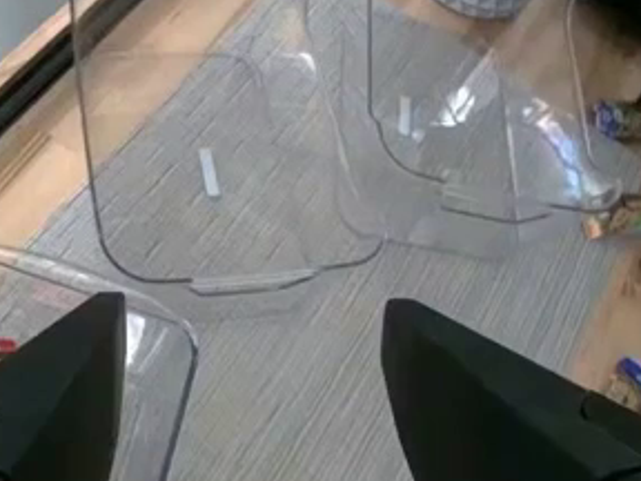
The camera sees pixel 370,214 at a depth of 566 millimeters.
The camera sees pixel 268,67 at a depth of 599 millimeters.
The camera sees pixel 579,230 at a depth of 625 millimeters.
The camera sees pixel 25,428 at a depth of 64 millimeters.
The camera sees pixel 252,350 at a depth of 487 millimeters.
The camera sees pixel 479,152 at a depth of 630 millimeters.
